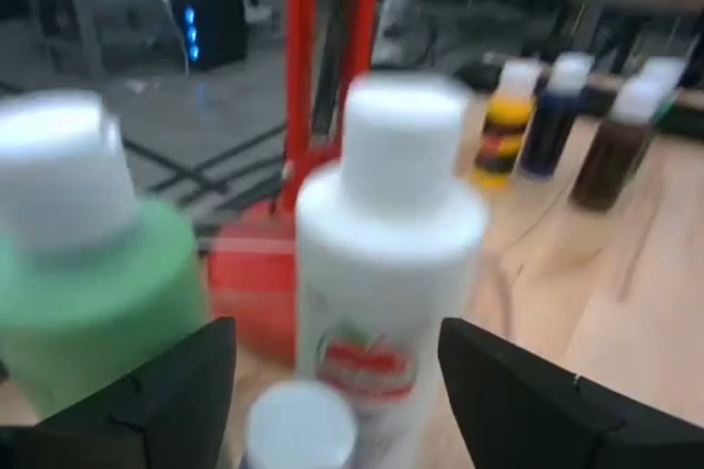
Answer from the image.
Input: How far is the white bottle at (x=395, y=240) displaced vertically from the end effector's aim, in the end effector frame? Roughly is fine. Spell it out.
Output: Twenty-four millimetres up.
Input: For alignment with the small white-capped purple bottle at (x=297, y=434), what lateral step should the arm take? Roughly is fine. Spell it out.
Output: Twelve millimetres to the left.
Input: How far left/right, up/down and in/out from the fingertips is the green bottle at (x=80, y=266)? Roughly is fine. Spell it out.
Output: Fifty-six millimetres to the left / twenty-two millimetres up / twelve millimetres back.
Input: Which side of the fingers is the white bottle at (x=395, y=240) on, and how far over? Roughly is fine. Spell it out.
Output: Ten millimetres to the right.
Input: vertical distance from gripper axis to the small white-capped purple bottle at (x=297, y=434) (gripper frame)? Roughly is fine. Spell it out.
Output: Nineteen millimetres down.
